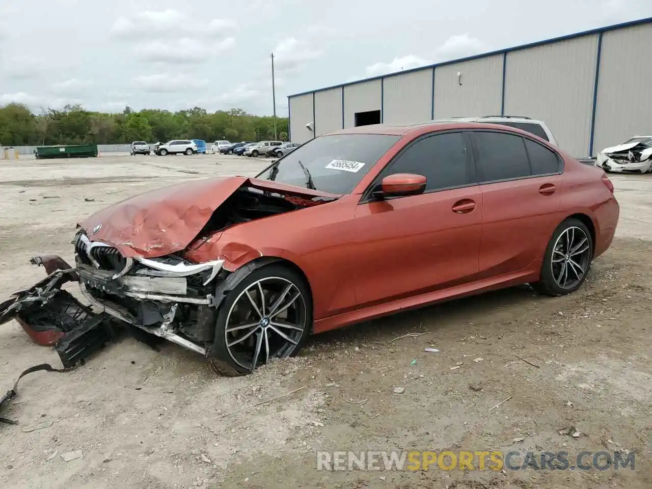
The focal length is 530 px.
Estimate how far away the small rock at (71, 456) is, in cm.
273.2
